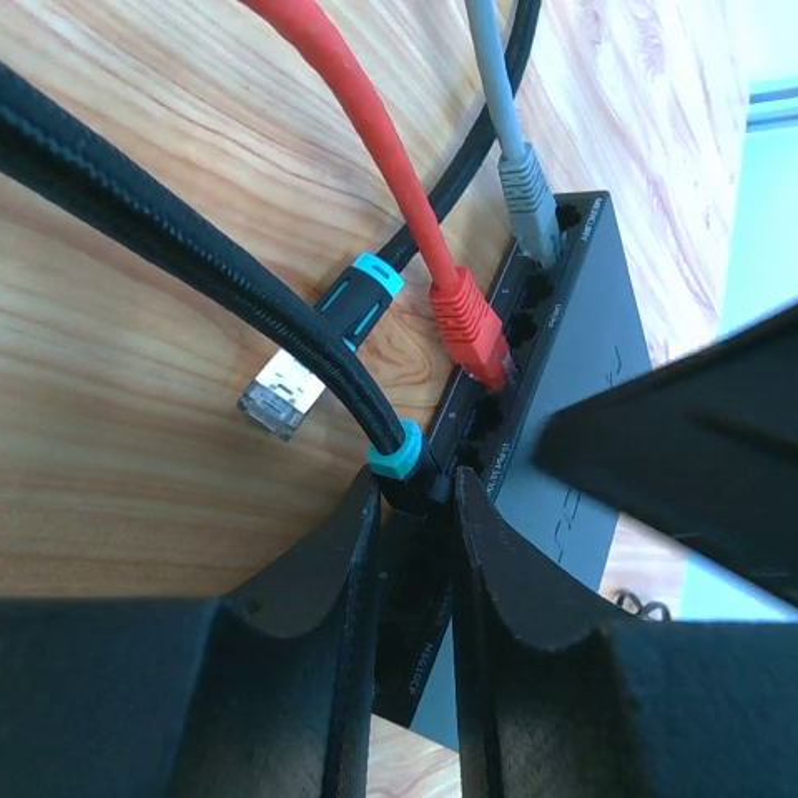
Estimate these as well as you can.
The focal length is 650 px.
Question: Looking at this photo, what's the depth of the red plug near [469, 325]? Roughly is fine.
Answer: About 0.15m

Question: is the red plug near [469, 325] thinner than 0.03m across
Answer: Yes

